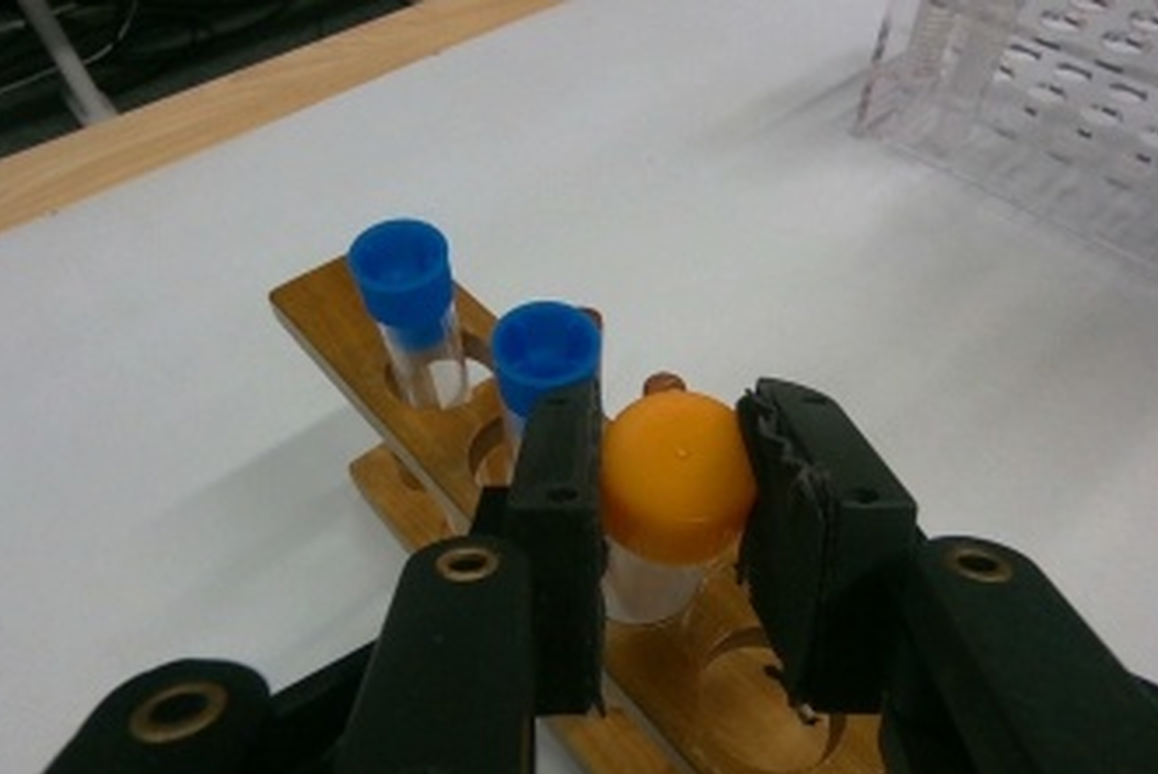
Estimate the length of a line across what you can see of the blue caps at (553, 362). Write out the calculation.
Real span ≈ 1.4 cm
Edges: (495, 362), (599, 362)
Span in pixels = 599 - 495 = 104 px
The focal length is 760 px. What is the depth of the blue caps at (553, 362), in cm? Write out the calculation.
Depth = focal length · real span / span in pixels = 760 · 1.4 / 104 = 10.2 cm
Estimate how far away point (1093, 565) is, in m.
0.22
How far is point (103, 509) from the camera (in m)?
0.24
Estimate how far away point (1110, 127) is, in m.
0.28
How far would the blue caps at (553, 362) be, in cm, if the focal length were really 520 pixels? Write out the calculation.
Depth = focal length · real span / span in pixels = 520 · 1.4 / 104 = 7.0 cm
